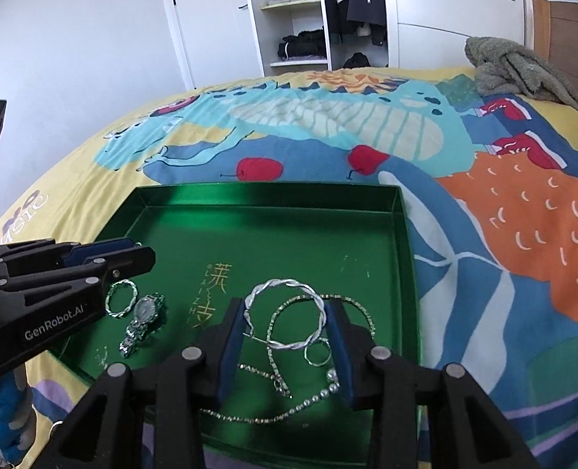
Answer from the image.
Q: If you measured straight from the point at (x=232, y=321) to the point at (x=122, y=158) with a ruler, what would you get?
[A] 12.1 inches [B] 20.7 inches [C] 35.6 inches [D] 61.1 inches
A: [B] 20.7 inches
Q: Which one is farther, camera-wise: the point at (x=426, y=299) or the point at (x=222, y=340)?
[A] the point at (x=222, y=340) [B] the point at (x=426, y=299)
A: [B] the point at (x=426, y=299)
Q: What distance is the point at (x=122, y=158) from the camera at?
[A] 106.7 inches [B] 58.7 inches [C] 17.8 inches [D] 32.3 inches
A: [C] 17.8 inches
